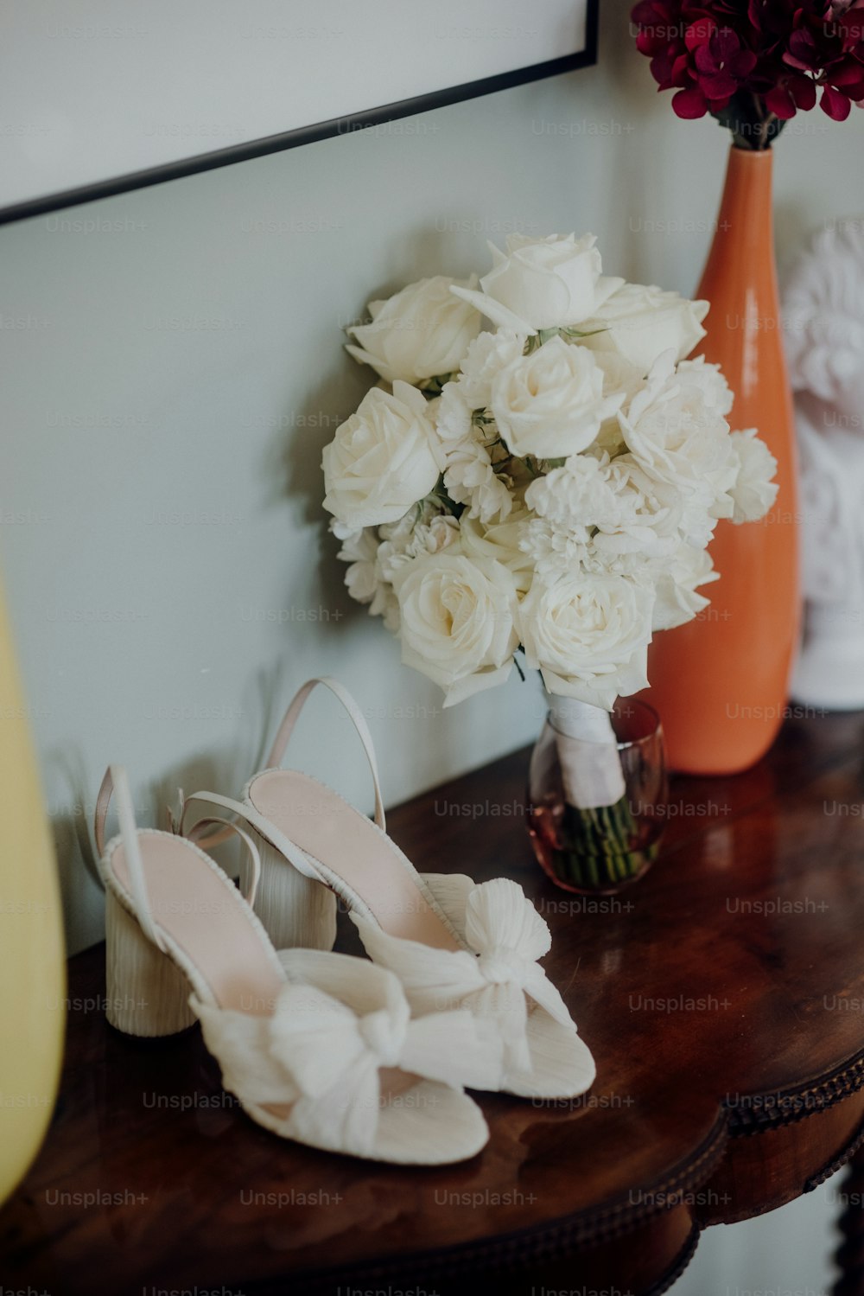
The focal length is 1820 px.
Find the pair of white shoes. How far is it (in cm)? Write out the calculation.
Location: (318, 997)
Opposite edges: (96, 830), (574, 1094)
Span in pixels = sqrt((574 - 96)**2 + (1094 - 830)**2) = 546 px
Real span ~ 24.7 cm
Distance = focal length * real span / span in pixels = 1820 * 24.7 / 546 = 82.3 cm
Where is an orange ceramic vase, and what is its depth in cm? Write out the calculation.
Location: (750, 556)
Opposite edges: (724, 769), (760, 152)
Span in pixels = sqrt((760 - 724)**2 + (769 - 152)**2) = 618 px
Real span ~ 35.1 cm
Distance = focal length * real span / span in pixels = 1820 * 35.1 / 618 = 103.4 cm
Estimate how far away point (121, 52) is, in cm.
78.0
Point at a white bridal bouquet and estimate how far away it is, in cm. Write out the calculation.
Location: (536, 475)
Opposite edges: (552, 235), (583, 802)
Span in pixels = sqrt((583 - 552)**2 + (802 - 235)**2) = 568 px
Real span ~ 27.4 cm
Distance = focal length * real span / span in pixels = 1820 * 27.4 / 568 = 87.8 cm
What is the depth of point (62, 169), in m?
0.777
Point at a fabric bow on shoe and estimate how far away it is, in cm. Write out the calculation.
Location: (336, 1049)
Opposite edges: (209, 1049), (486, 1049)
Span in pixels = 486 - 209 = 277 px
Real span ~ 11.9 cm
Distance = focal length * real span / span in pixels = 1820 * 11.9 / 277 = 78.2 cm
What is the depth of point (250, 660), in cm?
94.1
